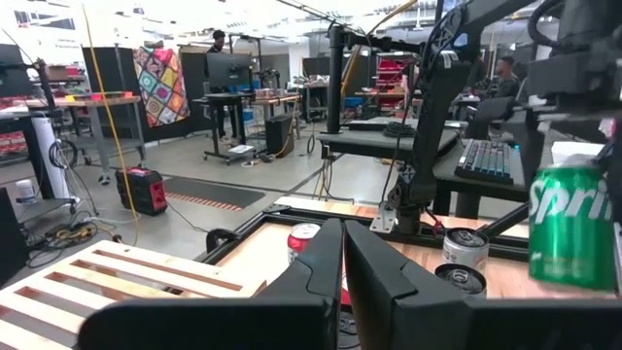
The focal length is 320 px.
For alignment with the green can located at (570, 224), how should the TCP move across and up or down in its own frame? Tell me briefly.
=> You'd move 229mm to the right and 84mm down.
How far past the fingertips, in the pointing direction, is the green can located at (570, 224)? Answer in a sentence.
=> The along-axis distance from the fingertips to the green can located at (570, 224) works out to 163mm.
